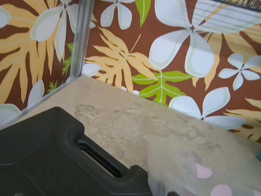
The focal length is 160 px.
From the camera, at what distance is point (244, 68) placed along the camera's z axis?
0.53 m

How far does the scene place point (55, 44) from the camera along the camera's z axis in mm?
422

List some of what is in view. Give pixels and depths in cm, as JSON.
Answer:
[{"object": "black case", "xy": [24, 182], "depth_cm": 13.4}]

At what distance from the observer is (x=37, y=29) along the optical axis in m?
0.33

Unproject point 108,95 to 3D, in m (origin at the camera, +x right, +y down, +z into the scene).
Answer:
(-0.072, -0.008, 0.493)

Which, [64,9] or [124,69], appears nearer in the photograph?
[64,9]

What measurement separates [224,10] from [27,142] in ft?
1.78

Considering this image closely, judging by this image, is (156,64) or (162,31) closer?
(162,31)

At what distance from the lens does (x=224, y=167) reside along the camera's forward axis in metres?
0.39

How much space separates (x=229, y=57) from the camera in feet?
1.71

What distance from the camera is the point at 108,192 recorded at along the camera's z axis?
16.2cm

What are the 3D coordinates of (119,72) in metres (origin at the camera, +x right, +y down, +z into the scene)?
(-0.046, -0.086, 0.585)

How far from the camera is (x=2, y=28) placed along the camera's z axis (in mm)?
245

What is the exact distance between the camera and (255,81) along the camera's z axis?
53.4 cm

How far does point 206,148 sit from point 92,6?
0.51m

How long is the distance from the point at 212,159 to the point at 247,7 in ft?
1.05

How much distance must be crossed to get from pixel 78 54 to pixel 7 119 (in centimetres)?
32.0

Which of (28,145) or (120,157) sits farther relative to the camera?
(120,157)
